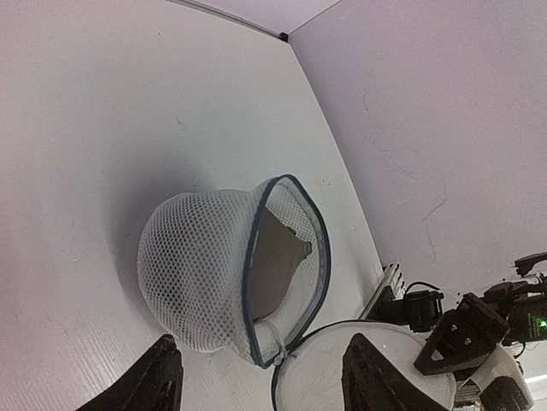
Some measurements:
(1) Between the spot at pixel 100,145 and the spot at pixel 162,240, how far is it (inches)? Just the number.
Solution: 5.3
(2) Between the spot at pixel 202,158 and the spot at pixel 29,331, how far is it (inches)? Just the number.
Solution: 11.4
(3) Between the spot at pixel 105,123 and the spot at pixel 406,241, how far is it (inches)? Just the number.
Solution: 29.1
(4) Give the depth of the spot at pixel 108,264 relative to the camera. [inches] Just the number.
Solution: 9.7
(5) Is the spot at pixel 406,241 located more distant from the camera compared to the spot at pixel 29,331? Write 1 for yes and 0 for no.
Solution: 1
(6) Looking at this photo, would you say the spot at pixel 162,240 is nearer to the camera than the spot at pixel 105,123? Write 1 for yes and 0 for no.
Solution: 1
